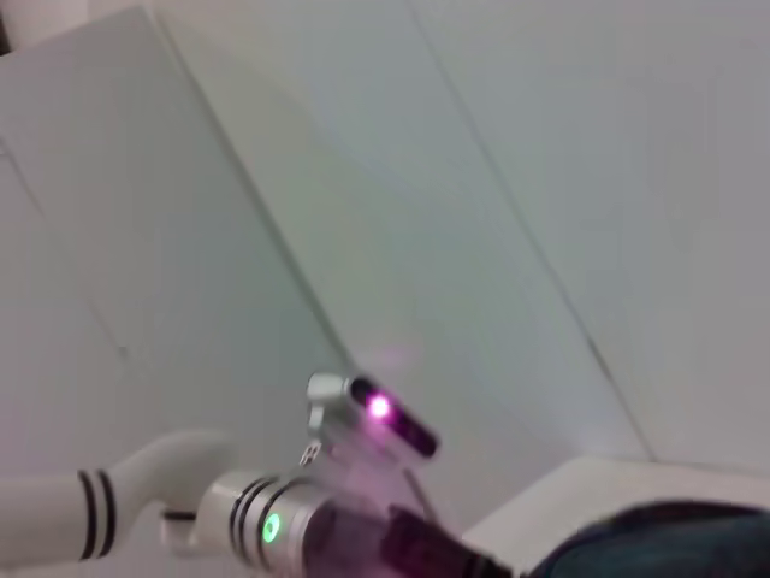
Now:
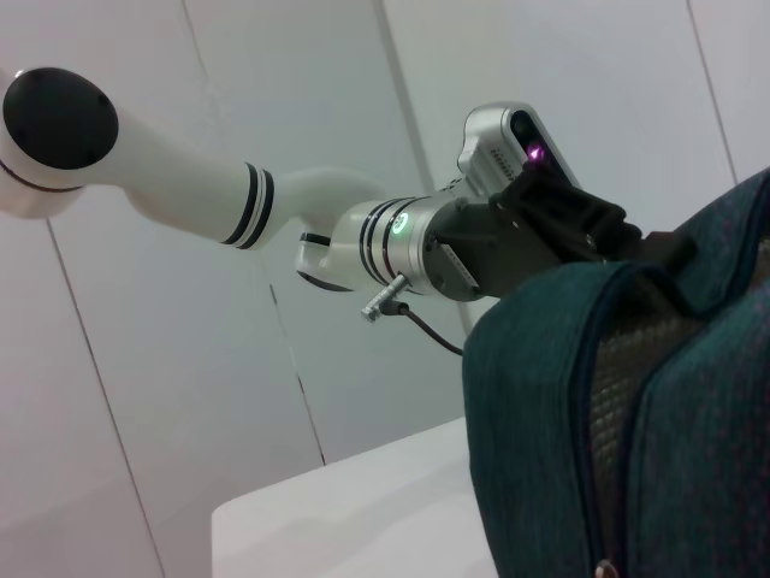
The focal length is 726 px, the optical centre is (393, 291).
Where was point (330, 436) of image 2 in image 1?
out of view
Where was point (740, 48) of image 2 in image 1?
[554, 218]
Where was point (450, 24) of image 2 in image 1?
[297, 169]
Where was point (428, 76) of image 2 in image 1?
[289, 211]
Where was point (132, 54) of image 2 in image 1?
out of view
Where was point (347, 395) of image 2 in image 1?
hidden
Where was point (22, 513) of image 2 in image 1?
out of view
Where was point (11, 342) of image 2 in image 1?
out of view
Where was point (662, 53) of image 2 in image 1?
[489, 215]
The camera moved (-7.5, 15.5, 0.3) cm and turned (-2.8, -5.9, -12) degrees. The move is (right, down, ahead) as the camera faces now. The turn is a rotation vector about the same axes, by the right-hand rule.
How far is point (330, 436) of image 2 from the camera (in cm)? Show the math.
Match in image 1: out of view, so can't triangulate
Estimated depth ~ 142.0 cm
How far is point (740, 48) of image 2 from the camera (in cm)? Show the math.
Match in image 1: (554, 218)
Lens distortion: small
Corrected for the turn = (554, 218) rotated by (2.8, 5.9, 12) degrees = (651, 224)
Disparity in y = 224 - 48 = 176 px
Pixels from centre = 224 - 291 = -67 px
Depth = (focal length * move down - pixels from centre * move ahead) / disparity = (726 * 15.5 - (-67) * 0.3) / 176 = (11253 - (-20.1)) / 176 = 11273.1 / 176 = 64.1 cm
